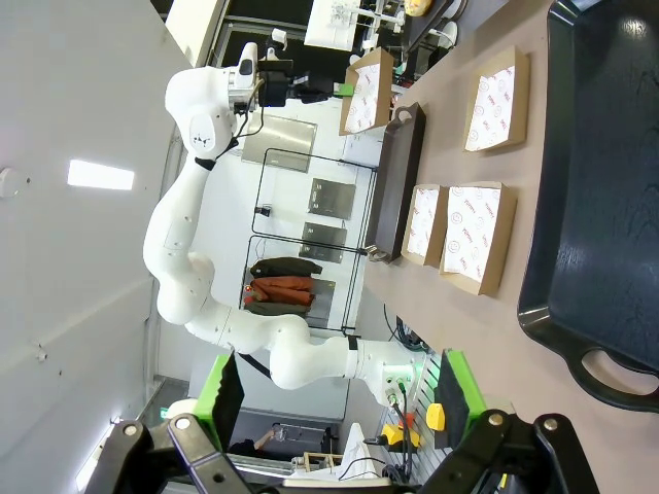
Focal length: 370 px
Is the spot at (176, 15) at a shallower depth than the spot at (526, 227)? No
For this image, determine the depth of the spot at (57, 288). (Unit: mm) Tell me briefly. I'd estimate 1897 mm.
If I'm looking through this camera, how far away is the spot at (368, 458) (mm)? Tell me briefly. I'd say 991 mm.
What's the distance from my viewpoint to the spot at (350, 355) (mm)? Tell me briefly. I'd say 971 mm.
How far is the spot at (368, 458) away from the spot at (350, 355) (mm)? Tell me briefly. Looks like 340 mm.
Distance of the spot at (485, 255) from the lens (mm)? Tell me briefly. Looks like 486 mm.
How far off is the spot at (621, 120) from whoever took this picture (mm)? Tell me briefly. Estimated at 251 mm.
